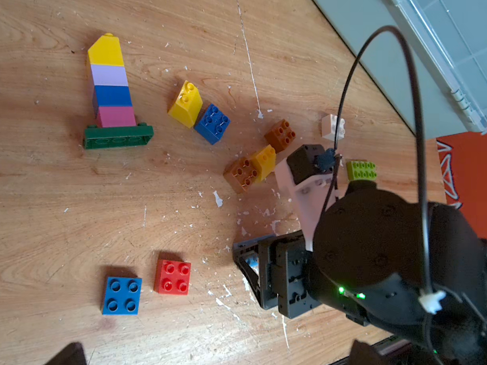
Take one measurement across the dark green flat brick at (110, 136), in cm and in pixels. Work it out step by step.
Real span ≈ 6.4 cm
Edges: (84, 138), (153, 134)
Span in the image = √((153 - 84)² + (138 - 134)²) = 69 px
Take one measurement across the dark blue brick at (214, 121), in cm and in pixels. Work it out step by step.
Real span ≈ 3.6 cm
Edges: (204, 138), (221, 112)
Span in the image = √((221 - 204)² + (138 - 112)²) = 31 px
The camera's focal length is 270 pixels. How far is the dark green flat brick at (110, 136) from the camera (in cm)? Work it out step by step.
Depth = focal length × real span / span in the image = 270 × 6.4 / 69 = 25.0 cm
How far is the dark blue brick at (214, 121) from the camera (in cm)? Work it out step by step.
Depth = focal length × real span / span in the image = 270 × 3.6 / 31 = 31.4 cm
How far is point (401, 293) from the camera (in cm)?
14.8
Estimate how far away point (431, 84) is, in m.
0.469
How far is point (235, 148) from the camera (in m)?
0.356
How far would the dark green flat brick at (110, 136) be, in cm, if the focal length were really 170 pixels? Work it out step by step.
Depth = focal length × real span / span in the image = 170 × 6.4 / 69 = 15.8 cm
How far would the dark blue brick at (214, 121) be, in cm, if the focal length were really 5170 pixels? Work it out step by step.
Depth = focal length × real span / span in the image = 5170 × 3.6 / 31 = 600.4 cm
